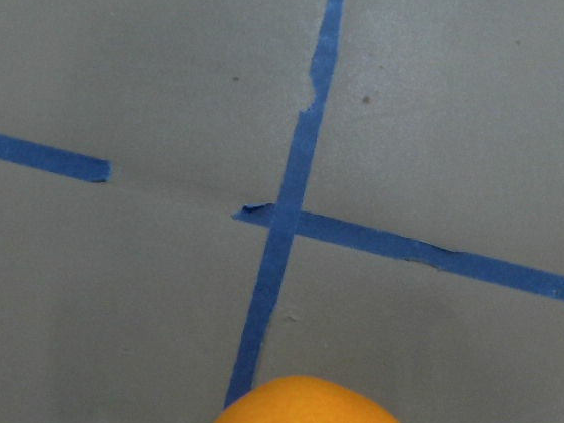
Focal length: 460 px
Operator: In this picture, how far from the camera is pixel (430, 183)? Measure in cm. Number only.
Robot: 18.9
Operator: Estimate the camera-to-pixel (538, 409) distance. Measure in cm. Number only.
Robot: 17.8
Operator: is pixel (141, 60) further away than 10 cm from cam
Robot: Yes.
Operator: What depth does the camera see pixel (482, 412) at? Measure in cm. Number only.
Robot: 17.6
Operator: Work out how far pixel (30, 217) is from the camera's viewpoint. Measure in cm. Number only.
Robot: 17.5
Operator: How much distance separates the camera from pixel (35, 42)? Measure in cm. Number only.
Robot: 18.7
